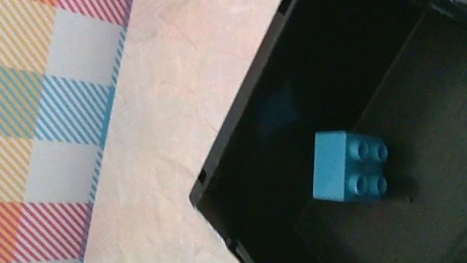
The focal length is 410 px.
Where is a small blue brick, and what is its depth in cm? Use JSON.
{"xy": [350, 167], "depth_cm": 19.2}
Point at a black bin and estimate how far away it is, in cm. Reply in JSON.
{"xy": [462, 91], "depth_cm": 18.5}
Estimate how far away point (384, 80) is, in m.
0.217
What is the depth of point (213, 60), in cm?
35.4
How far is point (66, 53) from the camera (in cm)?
54.1
